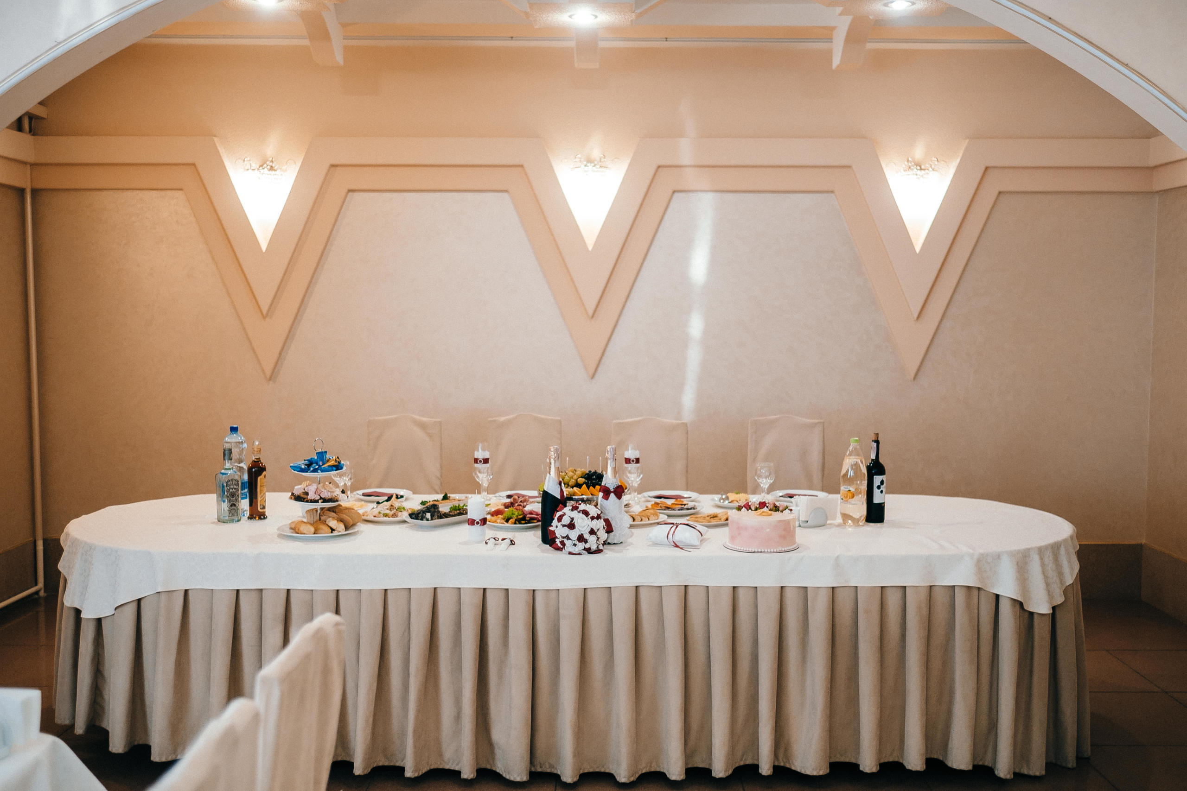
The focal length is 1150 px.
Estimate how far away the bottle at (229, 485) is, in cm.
433.3
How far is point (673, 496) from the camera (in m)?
4.656
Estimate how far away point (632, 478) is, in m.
4.568
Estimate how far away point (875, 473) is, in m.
4.201
